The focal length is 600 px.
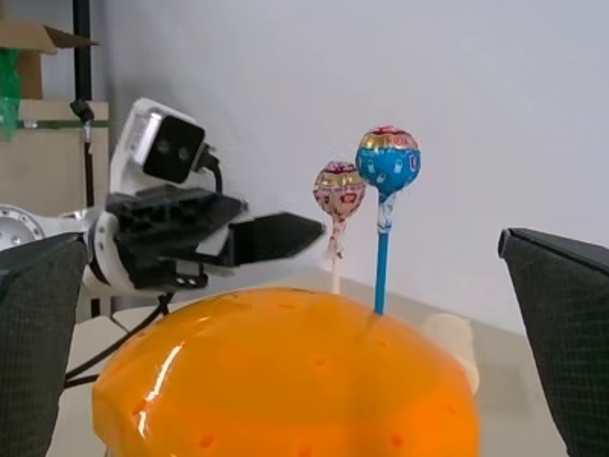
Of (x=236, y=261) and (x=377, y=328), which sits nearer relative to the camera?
(x=377, y=328)

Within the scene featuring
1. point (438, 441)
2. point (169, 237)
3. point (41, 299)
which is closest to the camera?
point (41, 299)

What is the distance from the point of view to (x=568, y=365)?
0.09 m

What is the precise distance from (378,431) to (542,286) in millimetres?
126

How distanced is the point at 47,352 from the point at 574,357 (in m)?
0.07

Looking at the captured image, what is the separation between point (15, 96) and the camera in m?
0.96

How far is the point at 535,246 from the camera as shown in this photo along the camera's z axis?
9.6 centimetres

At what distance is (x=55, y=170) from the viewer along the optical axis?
1.10m

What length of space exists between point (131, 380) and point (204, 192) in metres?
0.12

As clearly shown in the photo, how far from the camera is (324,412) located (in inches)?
8.17

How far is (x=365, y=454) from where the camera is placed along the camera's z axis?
198mm

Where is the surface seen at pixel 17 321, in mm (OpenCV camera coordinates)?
(-35, 11, 72)

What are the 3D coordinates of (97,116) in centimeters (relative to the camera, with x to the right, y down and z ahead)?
(-39.8, -21.7, 113.0)

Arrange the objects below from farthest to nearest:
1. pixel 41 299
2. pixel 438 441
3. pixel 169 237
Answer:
pixel 169 237 → pixel 438 441 → pixel 41 299

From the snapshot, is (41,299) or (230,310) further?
(230,310)

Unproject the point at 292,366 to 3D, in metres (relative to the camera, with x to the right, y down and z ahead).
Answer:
(-0.005, 0.052, 0.227)

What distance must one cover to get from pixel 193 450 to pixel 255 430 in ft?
0.07

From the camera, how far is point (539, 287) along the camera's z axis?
9.4 centimetres

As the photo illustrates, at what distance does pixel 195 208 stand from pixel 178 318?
0.245ft

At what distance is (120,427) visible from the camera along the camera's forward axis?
0.22 metres

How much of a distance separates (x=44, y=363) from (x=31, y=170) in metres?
1.10

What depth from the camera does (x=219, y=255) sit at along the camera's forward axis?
0.34 m
